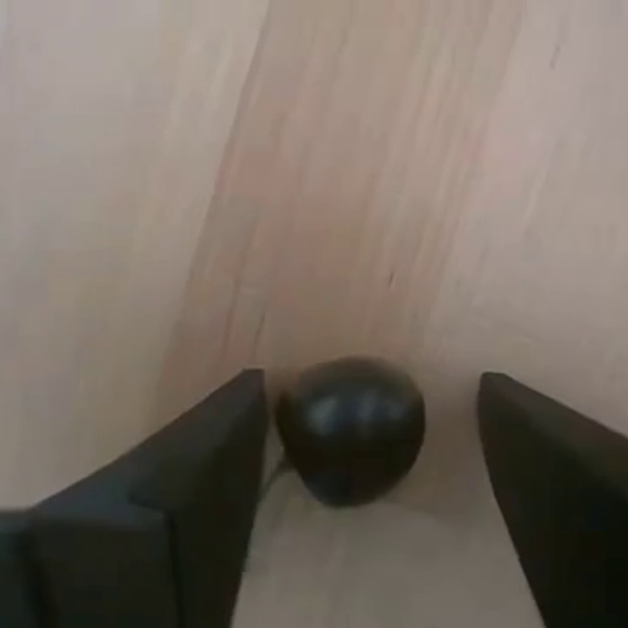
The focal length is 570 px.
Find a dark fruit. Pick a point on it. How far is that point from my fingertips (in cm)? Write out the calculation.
Where the fingertips would meet: pixel (380, 408), depth ~ 10.9 cm
Dark fruit: pixel (351, 421), depth ~ 9.7 cm
Forward = object depth - fingertip depth = 9.7 - 10.9 = -1.2 cm
Right of the fingertips ~ -0.6 cm
Down from the fingertips ~ 0.0 cm
Straight-line distance = sqrt(forward**2 + right**2 + down**2) = sqrt((-1.2)**2 + (-0.6)**2 + 0.0**2) = 1.3 cm
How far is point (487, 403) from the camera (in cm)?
10.1
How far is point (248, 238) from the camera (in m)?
0.113
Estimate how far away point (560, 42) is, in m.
0.111
